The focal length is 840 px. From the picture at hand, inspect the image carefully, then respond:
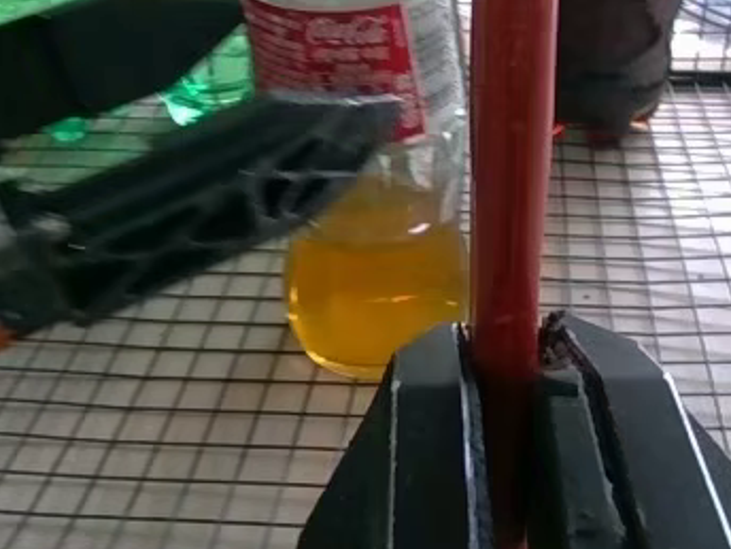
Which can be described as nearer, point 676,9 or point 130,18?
point 130,18

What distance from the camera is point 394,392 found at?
0.079m

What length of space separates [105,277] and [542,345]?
97mm

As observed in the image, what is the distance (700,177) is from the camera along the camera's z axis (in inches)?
12.54

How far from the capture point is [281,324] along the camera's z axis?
0.271 meters

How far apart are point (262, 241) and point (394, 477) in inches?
4.29

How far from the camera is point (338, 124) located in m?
0.173

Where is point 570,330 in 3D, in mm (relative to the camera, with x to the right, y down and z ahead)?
(21, 6, 85)

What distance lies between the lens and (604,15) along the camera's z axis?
11.40 inches

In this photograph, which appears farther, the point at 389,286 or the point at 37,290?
the point at 389,286

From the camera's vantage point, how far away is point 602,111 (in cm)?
31.8

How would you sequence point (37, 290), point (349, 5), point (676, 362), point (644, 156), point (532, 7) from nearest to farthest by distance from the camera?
point (532, 7) < point (37, 290) < point (349, 5) < point (676, 362) < point (644, 156)

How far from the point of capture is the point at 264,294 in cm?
28.3

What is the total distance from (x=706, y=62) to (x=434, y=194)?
0.698 feet

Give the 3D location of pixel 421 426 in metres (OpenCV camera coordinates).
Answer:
(0.005, 0.013, 0.073)

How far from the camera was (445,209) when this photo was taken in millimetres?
229

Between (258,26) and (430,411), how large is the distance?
151mm

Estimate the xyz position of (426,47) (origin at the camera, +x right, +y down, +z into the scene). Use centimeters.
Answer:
(1.5, -5.5, 20.1)

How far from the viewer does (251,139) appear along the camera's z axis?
16.0 centimetres

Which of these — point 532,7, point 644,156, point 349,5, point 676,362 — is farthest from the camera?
point 644,156

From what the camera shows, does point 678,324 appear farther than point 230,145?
Yes

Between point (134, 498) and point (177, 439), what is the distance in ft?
0.070

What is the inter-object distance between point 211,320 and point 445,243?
85 mm
